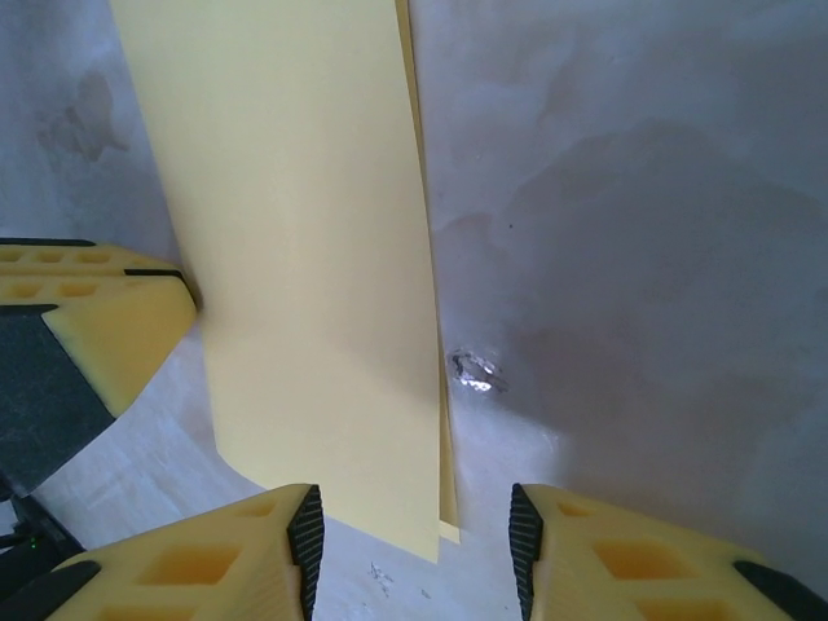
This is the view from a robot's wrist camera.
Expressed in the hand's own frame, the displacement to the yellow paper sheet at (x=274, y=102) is 1.3 in to the left, 2.6 in up and 2.3 in forward.
